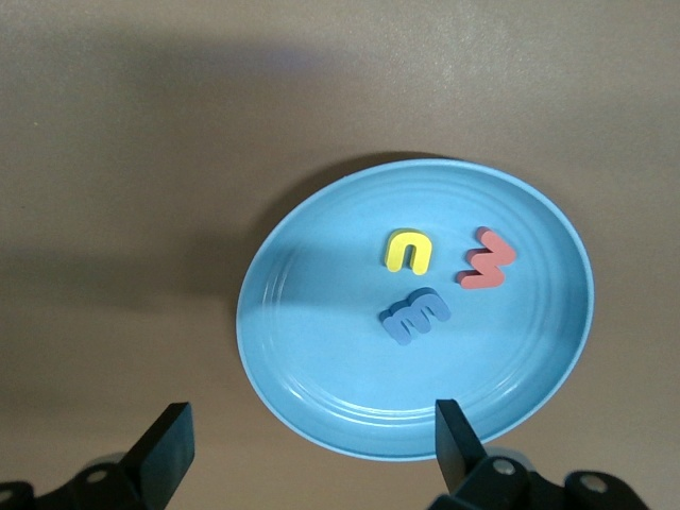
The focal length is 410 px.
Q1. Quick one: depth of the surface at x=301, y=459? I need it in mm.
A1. about 300 mm

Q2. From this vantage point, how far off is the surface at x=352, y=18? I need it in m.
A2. about 0.186 m

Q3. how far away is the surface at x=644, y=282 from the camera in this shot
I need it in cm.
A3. about 24.6 cm

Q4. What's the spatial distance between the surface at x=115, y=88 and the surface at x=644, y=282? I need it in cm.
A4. about 31.1 cm

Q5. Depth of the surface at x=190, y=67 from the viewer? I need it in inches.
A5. about 7.6 in

